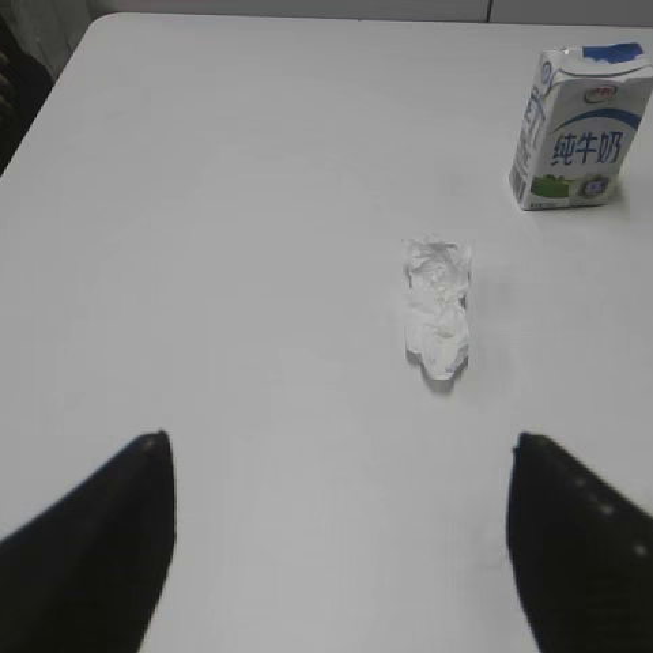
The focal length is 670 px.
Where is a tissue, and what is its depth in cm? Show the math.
Location: (438, 265)
Edges: (407, 309), (464, 311)
Apparent span = sqrt((464 - 407)^2 + (311 - 309)^2) = 57 px
Physical span: about 3.4 cm
Depth = focal length * physical span / apparent span = 670 * 3.4 / 57 = 40.0 cm
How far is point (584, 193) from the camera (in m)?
0.464
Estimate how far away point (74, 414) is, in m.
0.379
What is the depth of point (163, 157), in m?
0.525
